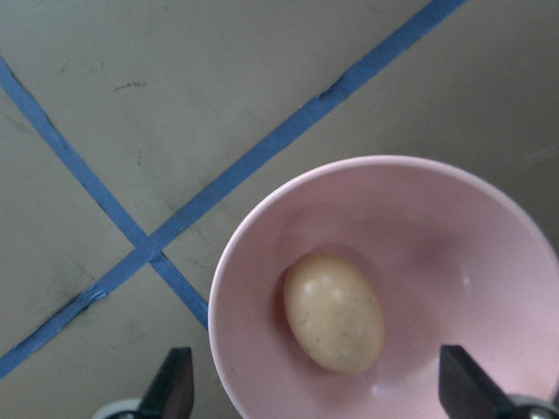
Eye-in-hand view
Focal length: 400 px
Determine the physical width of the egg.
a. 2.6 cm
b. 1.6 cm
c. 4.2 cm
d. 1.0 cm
c
